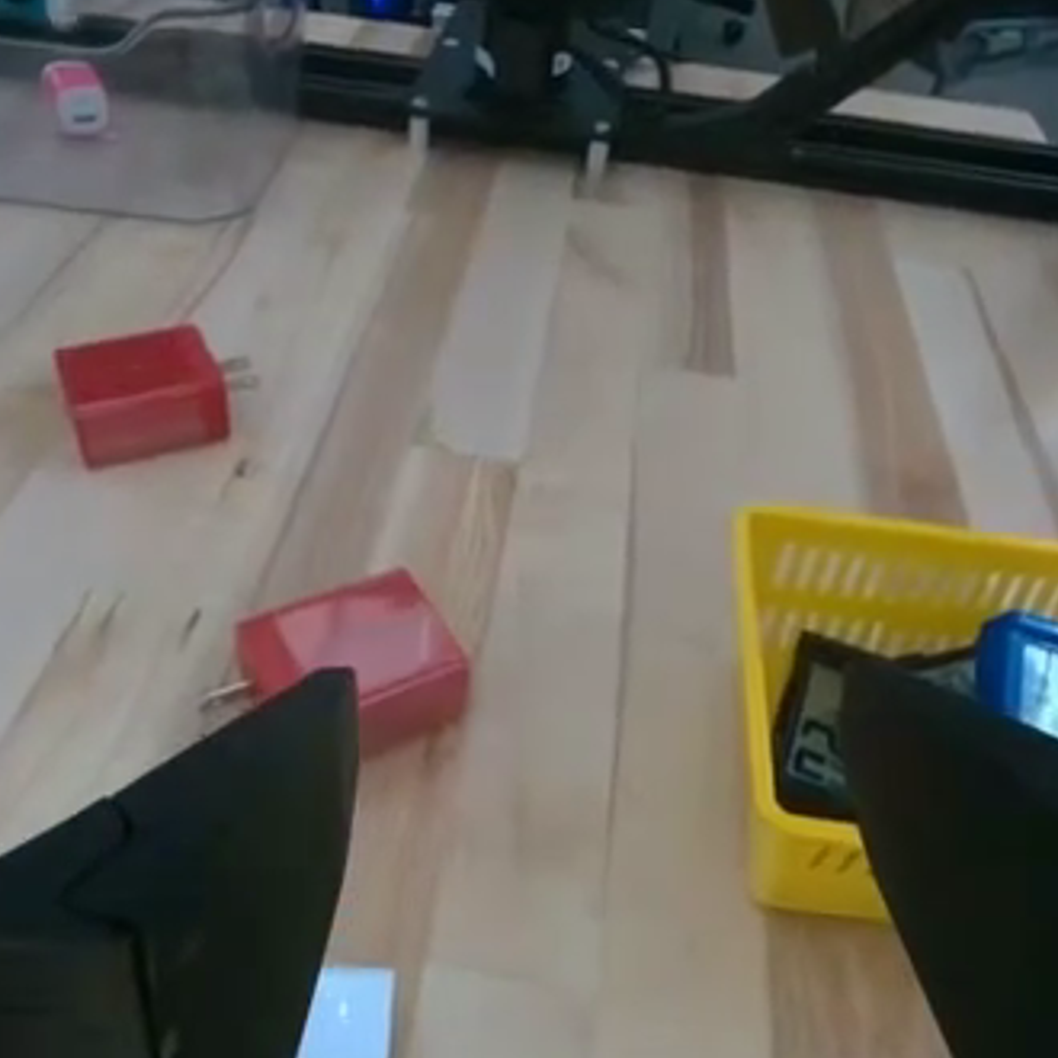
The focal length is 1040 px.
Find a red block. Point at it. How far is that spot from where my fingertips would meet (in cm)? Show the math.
Where the fingertips would meet: at (616, 712), depth ≈ 11.0 cm
Red block: at (145, 389), depth ≈ 38.3 cm
Forward = object depth − fingertip depth = 38.3 − 11.0 = 27.3 cm
Right of the fingertips ≈ -14.8 cm
Down from the fingertips ≈ -7.1 cm
Straight-line distance = √(forward² + right² + down²) = √(27.3² + (-14.8)² + (-7.1)²) = 31.9 cm
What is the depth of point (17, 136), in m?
0.506
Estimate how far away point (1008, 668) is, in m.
0.286
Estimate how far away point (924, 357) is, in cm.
49.9
